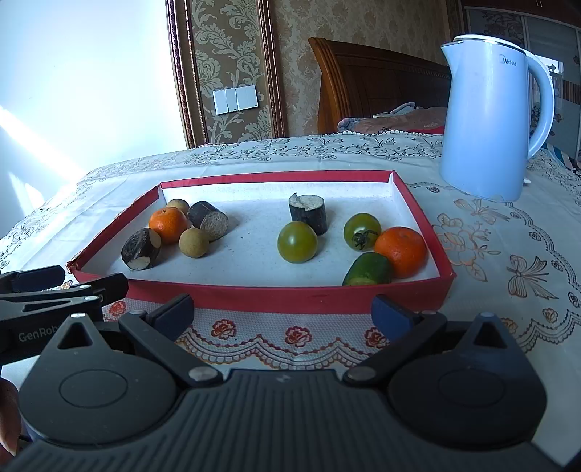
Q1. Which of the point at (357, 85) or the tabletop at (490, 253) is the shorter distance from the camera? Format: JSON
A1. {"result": "tabletop at (490, 253)"}

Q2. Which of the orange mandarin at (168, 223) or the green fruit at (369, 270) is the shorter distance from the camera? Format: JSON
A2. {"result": "green fruit"}

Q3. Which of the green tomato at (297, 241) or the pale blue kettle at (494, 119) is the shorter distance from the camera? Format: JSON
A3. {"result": "green tomato"}

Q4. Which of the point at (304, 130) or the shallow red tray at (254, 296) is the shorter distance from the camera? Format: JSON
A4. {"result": "shallow red tray at (254, 296)"}

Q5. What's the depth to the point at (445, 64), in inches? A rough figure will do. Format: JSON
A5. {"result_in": 71}

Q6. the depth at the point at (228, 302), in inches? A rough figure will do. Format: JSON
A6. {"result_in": 7}

